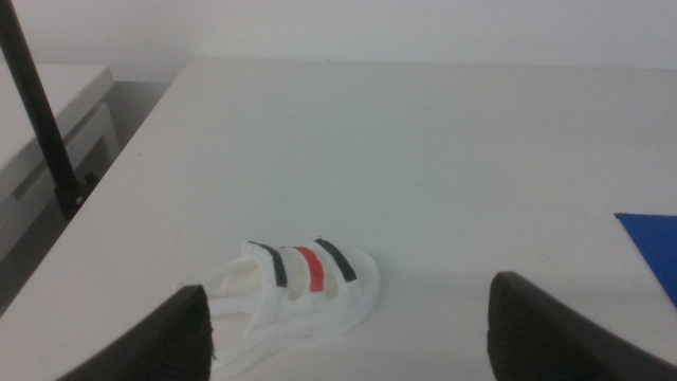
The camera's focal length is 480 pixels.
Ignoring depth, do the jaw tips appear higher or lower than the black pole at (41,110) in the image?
lower
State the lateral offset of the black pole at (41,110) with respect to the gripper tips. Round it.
left: 26 centimetres
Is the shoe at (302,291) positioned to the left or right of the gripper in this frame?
left
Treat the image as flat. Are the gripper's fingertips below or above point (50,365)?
above
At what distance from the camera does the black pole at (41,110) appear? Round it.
about 42 centimetres
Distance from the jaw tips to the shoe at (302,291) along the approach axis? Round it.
about 12 centimetres
